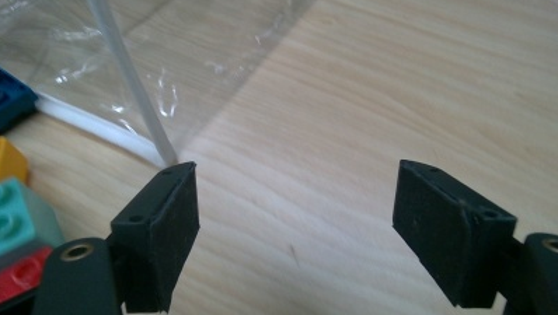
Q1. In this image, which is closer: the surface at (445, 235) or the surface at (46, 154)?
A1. surface at (445, 235)

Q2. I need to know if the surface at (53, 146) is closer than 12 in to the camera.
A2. yes

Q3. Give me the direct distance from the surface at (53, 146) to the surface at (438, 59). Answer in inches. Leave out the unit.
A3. 10.9

